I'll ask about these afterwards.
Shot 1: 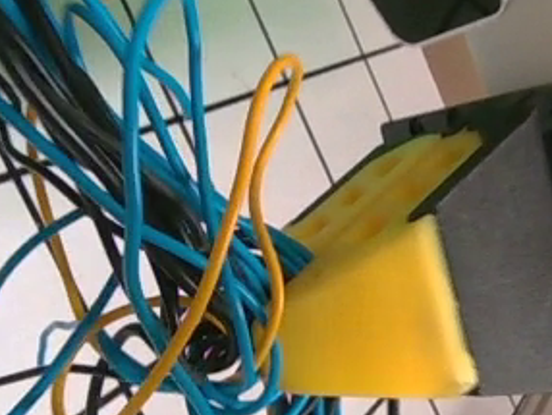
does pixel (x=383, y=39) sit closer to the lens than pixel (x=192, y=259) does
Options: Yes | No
No
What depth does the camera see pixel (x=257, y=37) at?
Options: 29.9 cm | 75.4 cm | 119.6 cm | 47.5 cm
47.5 cm
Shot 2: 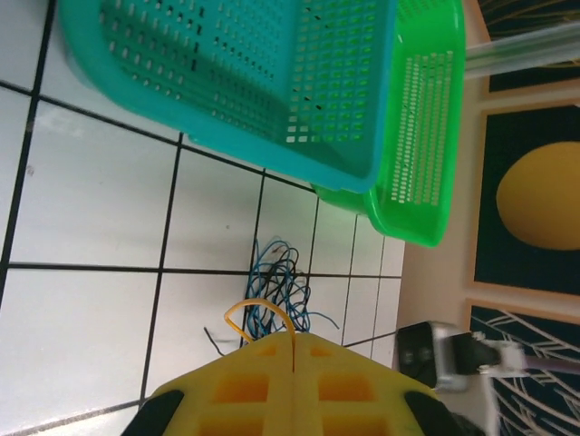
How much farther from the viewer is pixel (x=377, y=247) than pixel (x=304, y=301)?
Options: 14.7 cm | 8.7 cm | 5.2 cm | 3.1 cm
14.7 cm
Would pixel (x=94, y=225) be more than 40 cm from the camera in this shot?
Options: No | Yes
No
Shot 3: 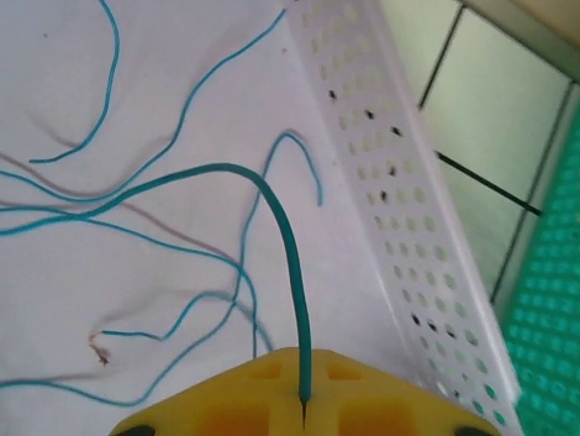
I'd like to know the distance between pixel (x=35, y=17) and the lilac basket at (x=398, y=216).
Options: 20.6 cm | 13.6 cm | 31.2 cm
20.6 cm
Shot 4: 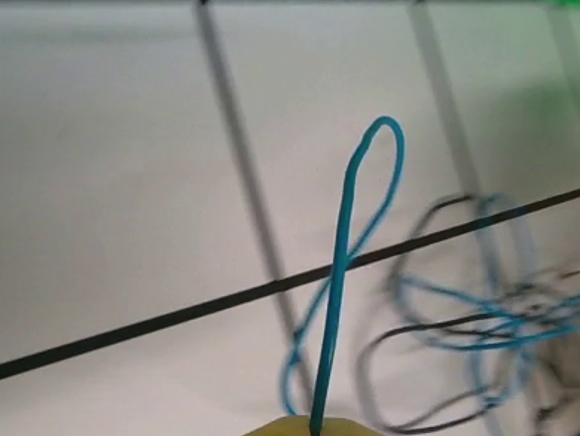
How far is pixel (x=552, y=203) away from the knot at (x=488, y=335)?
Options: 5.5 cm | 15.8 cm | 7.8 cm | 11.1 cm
7.8 cm
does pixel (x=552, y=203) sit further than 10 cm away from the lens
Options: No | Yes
Yes
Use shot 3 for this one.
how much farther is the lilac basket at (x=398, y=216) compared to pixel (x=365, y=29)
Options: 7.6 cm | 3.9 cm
3.9 cm
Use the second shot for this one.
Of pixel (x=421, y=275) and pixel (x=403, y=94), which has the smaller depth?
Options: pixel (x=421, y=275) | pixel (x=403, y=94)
pixel (x=403, y=94)
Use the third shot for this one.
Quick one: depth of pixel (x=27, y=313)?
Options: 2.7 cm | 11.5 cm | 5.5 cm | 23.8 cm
23.8 cm
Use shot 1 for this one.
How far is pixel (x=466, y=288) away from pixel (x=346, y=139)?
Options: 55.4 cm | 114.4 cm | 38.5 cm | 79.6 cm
38.5 cm
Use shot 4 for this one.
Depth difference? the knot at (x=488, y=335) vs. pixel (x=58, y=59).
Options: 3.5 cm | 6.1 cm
6.1 cm
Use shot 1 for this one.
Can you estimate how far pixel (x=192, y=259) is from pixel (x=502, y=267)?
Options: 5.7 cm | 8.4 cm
5.7 cm
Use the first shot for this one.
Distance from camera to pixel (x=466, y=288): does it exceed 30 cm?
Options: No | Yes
No
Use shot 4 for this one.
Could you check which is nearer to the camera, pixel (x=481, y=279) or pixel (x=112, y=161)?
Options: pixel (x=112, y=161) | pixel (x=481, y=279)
pixel (x=112, y=161)
